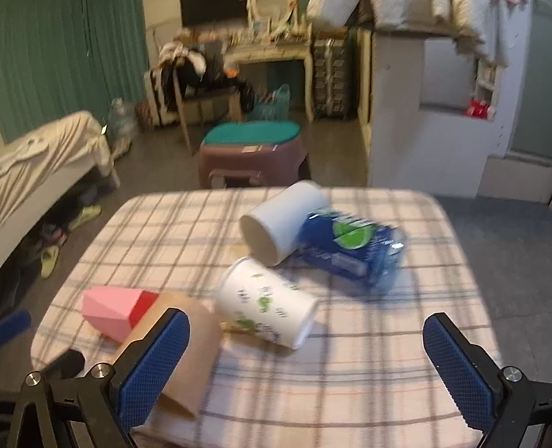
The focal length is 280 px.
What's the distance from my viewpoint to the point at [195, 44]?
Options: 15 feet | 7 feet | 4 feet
7 feet
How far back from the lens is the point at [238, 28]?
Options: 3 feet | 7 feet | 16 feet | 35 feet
7 feet
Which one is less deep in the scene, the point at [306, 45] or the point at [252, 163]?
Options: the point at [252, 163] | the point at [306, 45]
the point at [252, 163]
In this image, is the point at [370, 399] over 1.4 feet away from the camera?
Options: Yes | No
No
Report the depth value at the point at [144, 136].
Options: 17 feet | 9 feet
9 feet
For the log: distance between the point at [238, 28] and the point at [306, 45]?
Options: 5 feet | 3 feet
3 feet
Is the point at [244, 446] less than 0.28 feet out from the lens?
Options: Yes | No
No
